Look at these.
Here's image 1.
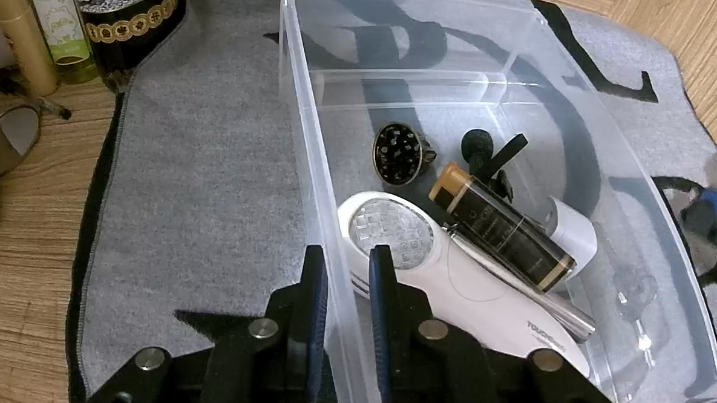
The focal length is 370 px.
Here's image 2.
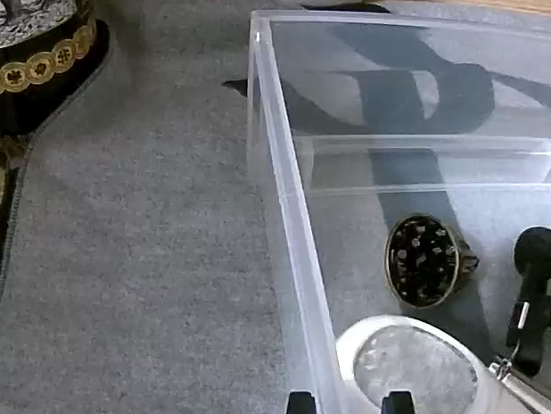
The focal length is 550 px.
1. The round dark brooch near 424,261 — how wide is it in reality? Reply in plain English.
Around 3.0 centimetres, I'd say.
